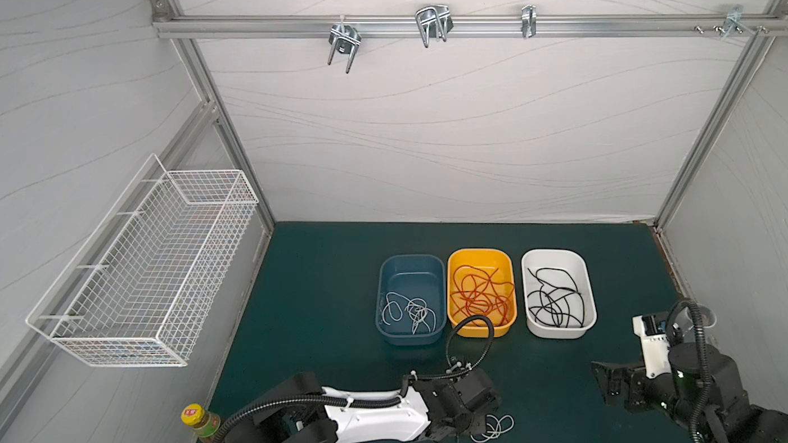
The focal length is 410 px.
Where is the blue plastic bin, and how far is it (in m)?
(412, 289), 1.082 m
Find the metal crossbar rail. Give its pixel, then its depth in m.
(163, 27), 0.786 m
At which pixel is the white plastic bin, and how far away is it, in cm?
(560, 302), 104.8 cm
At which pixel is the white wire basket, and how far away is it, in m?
(139, 292), 0.686 m
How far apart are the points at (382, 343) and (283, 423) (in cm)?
49.5
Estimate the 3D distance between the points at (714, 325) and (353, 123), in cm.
91.5
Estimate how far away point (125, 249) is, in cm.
66.7
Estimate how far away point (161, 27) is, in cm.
78.5
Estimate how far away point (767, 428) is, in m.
0.463
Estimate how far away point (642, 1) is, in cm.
81.3
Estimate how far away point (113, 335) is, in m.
0.634
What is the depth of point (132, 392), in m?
0.718
